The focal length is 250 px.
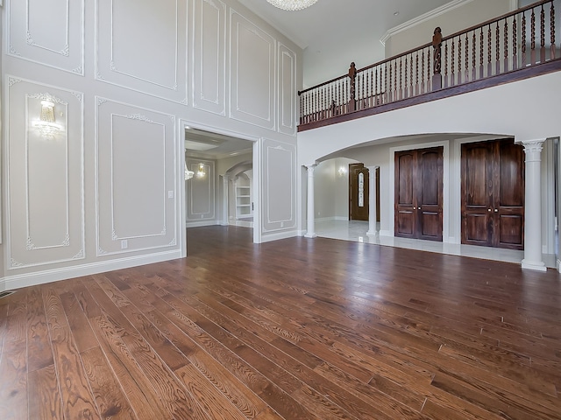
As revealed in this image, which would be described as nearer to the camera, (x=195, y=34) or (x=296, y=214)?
(x=195, y=34)

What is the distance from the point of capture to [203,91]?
4914mm

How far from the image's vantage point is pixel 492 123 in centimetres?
405

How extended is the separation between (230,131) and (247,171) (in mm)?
5791

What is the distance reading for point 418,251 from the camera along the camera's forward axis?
5133mm

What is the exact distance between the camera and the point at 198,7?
477 centimetres

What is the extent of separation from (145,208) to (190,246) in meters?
1.90

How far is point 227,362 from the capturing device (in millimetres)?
1665

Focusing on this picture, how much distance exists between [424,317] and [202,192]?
30.1ft

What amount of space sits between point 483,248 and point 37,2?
840 centimetres

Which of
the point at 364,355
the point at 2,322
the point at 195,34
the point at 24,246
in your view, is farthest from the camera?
the point at 195,34

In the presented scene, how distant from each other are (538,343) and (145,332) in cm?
301

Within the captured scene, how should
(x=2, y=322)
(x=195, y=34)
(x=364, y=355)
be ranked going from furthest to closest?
(x=195, y=34)
(x=2, y=322)
(x=364, y=355)

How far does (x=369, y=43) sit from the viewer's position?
727 centimetres

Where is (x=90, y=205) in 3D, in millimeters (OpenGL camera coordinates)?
(-2674, 68, -3582)

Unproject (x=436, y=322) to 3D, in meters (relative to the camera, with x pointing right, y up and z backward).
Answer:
(1.36, -0.98, -2.22)

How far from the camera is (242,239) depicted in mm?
6891

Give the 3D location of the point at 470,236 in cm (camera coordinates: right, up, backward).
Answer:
(430, -61, -575)

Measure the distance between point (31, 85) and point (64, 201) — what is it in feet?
4.82

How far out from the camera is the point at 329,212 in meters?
11.9

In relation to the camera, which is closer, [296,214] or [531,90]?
[531,90]

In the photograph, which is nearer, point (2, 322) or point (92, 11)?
point (2, 322)

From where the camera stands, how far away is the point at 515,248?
17.1 ft
